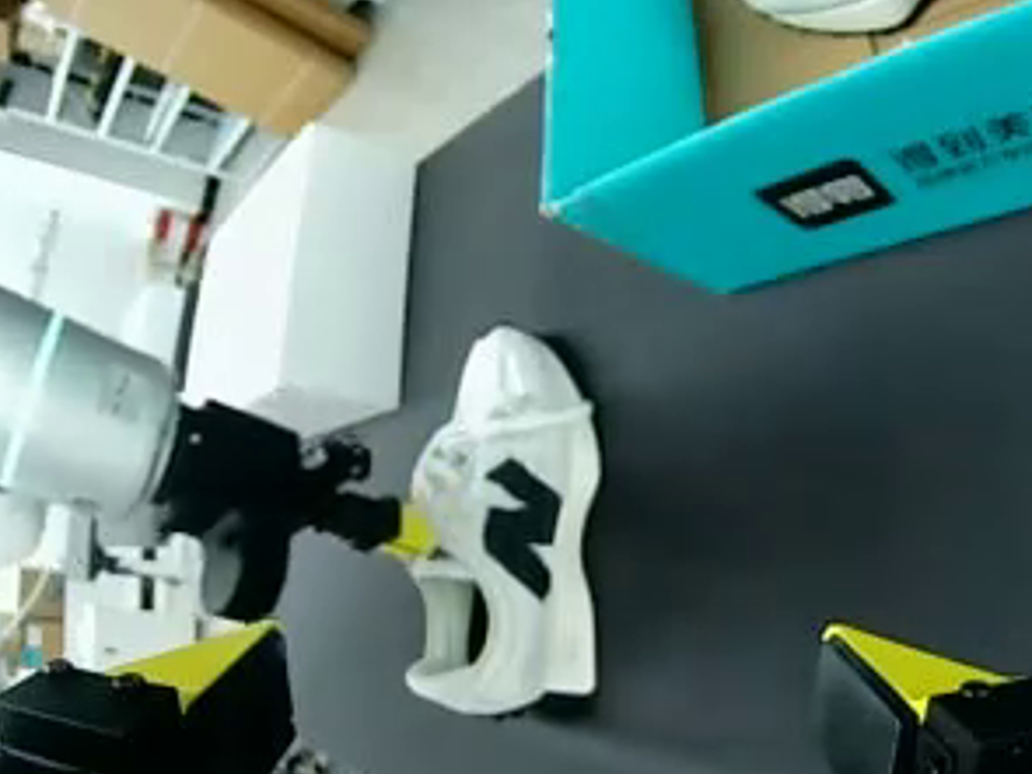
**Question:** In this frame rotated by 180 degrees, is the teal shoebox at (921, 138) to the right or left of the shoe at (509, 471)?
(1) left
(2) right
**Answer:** 1

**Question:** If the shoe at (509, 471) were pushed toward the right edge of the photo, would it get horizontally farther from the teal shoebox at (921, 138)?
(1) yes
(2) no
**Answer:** 2

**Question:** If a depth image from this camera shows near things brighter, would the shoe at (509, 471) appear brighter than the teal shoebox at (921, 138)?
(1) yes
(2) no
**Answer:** 2

